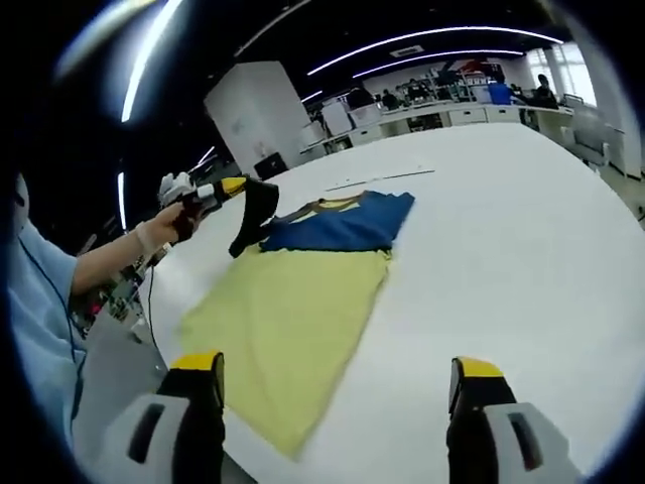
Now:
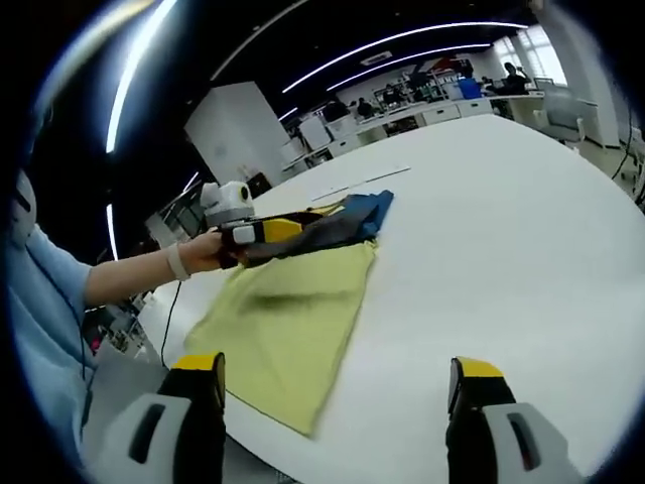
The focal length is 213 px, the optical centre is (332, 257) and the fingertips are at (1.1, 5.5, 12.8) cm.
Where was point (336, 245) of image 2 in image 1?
[347, 249]
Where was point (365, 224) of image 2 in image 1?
[380, 229]
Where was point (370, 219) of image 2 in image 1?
[386, 224]
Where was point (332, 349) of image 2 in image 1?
[332, 362]
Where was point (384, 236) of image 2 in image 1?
[400, 246]
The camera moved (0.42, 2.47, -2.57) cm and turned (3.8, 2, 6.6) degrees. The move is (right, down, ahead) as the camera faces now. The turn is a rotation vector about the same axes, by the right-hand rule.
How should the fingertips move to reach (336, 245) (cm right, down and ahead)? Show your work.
Match in image 1: (347, 249)
Lens distortion: small
Without the rotation = (347, 249) rotated by (-3.8, -2, -6.6) degrees = (339, 262)
Shift in y = 262 - 245 = 17 px
Pixels from centre = 262 - 257 = 5 px
Depth = (focal length * move down - pixels from centre * move ahead) / shift = (213 * 2.47 - 5 * (-2.57)) / 17 = (526.11 - (-12.85)) / 17 = 538.96 / 17 = 31.7 cm
Right of the camera = (x - centre x) * depth / focal length = (336 - 332) * 31.7 / 213 = 0.6 cm
Down from the camera = (y - centre y) * depth / focal length = (245 - 257) * 31.7 / 213 = -1.8 cm
Offset = (right, down, depth) - fingertips = (0.6, -1.8, 31.7) - (1.1, 5.5, 12.8) = (-0.5, -7.3, 18.9) cm
Between the fingers? no
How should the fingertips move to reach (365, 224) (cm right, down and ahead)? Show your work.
Match in image 1: (380, 229)
Lens distortion: small
Without the rotation = (380, 229) rotated by (-3.8, -2, -6.6) degrees = (369, 239)
Shift in y = 239 - 224 = 15 px
Pixels from centre = 239 - 257 = -18 px
Depth = (focal length * move down - pixels from centre * move ahead) / shift = (213 * 2.47 - (-18) * (-2.57)) / 15 = (526.11 - 46.26) / 15 = 479.85 / 15 = 32.0 cm
Right of the camera = (x - centre x) * depth / focal length = (365 - 332) * 32.0 / 213 = 5.0 cm
Down from the camera = (y - centre y) * depth / focal length = (224 - 257) * 32.0 / 213 = -5.0 cm
Offset = (right, down, depth) - fingertips = (5.0, -5.0, 32.0) - (1.1, 5.5, 12.8) = (3.9, -10.5, 19.2) cm
Between the fingers? no
